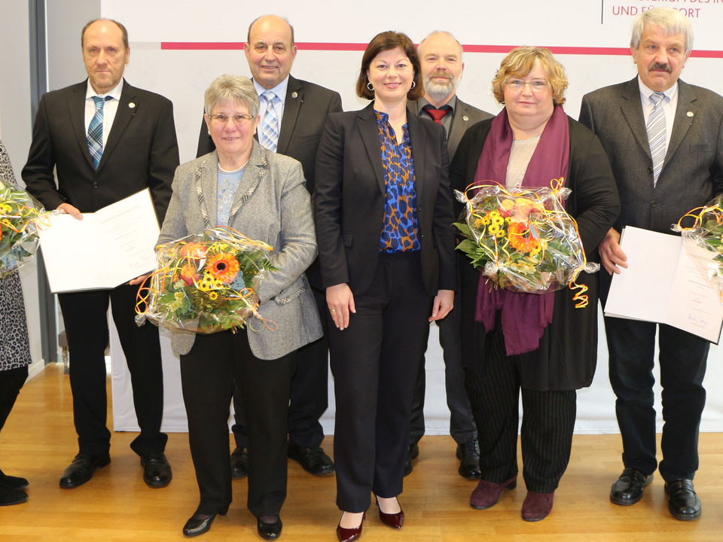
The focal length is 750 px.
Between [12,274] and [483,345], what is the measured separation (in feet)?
6.80

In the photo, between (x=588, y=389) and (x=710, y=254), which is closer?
(x=710, y=254)

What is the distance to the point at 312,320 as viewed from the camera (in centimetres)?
298

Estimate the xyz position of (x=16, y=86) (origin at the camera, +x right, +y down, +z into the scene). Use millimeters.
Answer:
(-2303, -1237, 5121)

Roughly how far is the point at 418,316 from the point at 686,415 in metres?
1.29

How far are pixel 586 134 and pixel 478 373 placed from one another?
41.9 inches

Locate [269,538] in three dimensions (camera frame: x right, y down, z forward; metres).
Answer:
(-0.36, 1.06, 3.00)

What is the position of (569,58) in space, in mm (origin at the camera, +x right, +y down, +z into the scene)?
(1172, -1197, 4212)

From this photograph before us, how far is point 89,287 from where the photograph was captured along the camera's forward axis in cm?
323

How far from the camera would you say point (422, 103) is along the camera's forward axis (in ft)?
12.2

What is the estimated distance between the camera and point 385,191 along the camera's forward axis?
9.21 feet

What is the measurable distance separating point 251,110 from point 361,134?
0.41 m

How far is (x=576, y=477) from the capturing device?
11.9 feet

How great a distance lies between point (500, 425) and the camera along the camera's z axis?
3196 mm

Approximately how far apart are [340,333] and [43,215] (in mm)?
1308

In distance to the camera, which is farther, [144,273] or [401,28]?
[401,28]

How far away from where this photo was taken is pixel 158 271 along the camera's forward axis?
2.69m

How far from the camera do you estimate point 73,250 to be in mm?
3249

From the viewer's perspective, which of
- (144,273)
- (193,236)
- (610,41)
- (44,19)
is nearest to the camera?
(193,236)

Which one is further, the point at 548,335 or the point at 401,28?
the point at 401,28

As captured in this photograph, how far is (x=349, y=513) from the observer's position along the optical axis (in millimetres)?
2985

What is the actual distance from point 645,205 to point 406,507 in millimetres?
1656

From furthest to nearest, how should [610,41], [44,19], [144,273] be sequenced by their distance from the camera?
[44,19] → [610,41] → [144,273]
